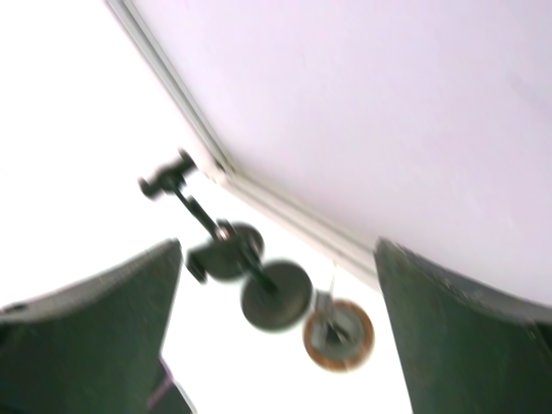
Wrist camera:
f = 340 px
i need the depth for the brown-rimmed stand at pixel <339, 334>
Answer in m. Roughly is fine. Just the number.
0.42
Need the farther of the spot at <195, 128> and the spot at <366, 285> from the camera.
spot at <195, 128>
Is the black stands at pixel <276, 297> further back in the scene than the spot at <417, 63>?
yes
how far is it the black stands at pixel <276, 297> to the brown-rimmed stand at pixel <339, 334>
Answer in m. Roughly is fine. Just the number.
0.10
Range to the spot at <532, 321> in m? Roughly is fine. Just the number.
0.06
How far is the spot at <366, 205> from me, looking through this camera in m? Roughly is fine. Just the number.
0.45
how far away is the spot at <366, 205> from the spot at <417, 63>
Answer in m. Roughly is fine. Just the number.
0.23
